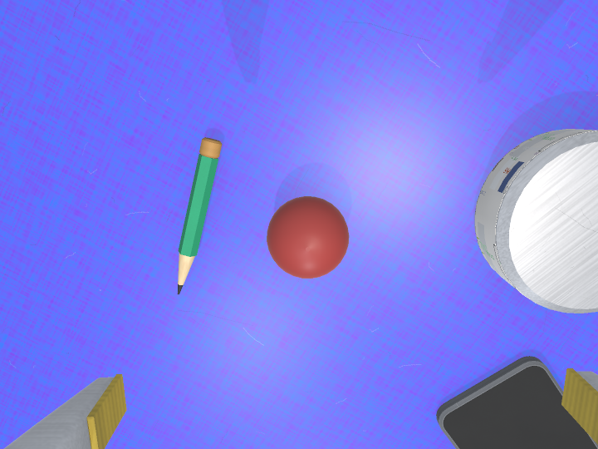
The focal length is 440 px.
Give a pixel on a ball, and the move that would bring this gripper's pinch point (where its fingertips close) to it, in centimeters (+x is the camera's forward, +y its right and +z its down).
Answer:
(307, 237), offset (9.4, -0.7, -3.2)

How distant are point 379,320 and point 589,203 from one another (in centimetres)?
11.6

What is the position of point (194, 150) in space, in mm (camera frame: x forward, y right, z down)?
(227, -53, -38)

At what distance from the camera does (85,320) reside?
0.822 feet

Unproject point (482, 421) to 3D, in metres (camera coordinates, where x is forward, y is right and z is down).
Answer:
(0.252, 0.104, 0.112)

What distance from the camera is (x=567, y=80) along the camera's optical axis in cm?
21.6

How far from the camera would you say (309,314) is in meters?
0.247

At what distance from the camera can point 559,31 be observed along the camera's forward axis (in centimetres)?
21.1

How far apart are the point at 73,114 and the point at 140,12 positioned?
2.39 inches

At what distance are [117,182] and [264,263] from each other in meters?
0.088

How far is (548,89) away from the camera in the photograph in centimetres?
21.7

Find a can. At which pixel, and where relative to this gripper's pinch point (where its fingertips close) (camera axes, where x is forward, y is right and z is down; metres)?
(545, 219), offset (0.095, 0.099, -0.040)

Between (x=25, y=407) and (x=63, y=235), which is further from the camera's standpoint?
(x=25, y=407)

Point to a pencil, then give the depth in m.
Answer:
(198, 206), 0.224 m

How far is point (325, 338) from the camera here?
251mm

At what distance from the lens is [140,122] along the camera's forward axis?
224 mm

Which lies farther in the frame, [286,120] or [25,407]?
[25,407]

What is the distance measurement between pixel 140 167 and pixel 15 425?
179 mm

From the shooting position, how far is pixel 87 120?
0.736 feet

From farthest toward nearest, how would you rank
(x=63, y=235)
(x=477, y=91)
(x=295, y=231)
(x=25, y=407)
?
1. (x=25, y=407)
2. (x=63, y=235)
3. (x=477, y=91)
4. (x=295, y=231)
